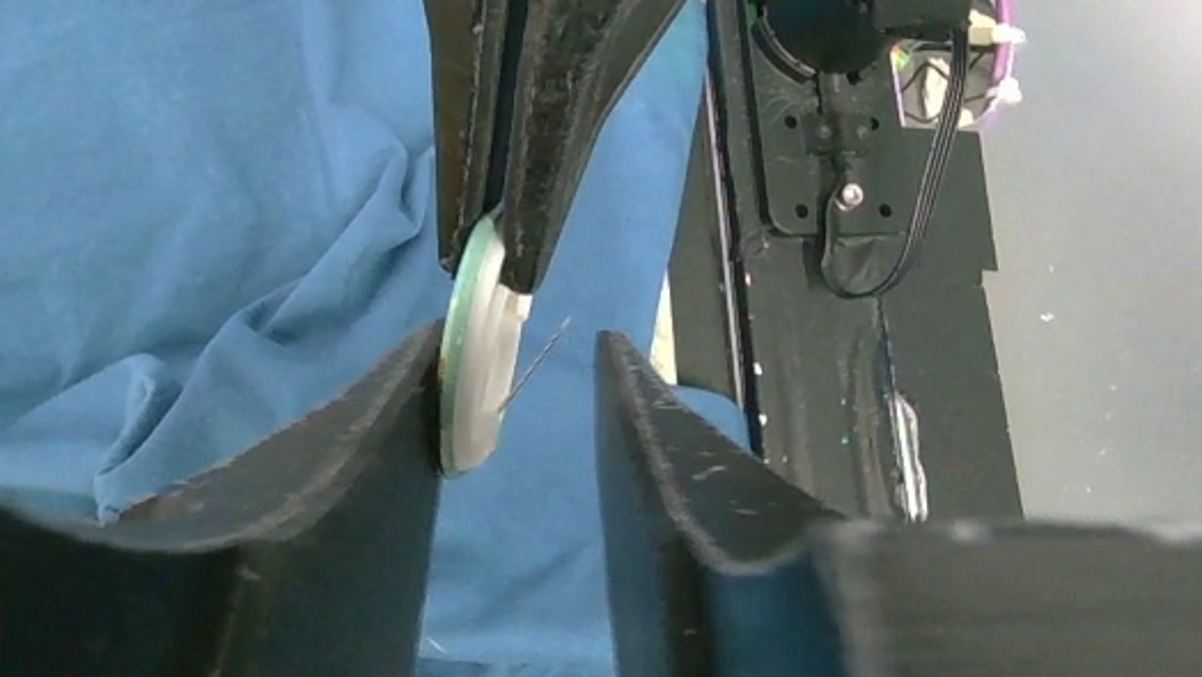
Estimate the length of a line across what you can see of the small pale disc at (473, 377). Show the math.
Actual size ~ 3.6 cm
Endpoints: (453, 475), (503, 239)
Apparent size = sqrt((503 - 453)**2 + (475 - 239)**2) = 241 px
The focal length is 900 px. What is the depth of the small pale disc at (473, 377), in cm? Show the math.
Depth = focal length * actual size / apparent size = 900 * 3.6 / 241 = 13.4 cm
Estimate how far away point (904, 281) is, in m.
0.391
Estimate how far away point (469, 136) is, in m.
0.122
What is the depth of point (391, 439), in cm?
9.6
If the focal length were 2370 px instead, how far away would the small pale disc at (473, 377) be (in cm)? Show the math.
Depth = focal length * actual size / apparent size = 2370 * 3.6 / 241 = 35.4 cm
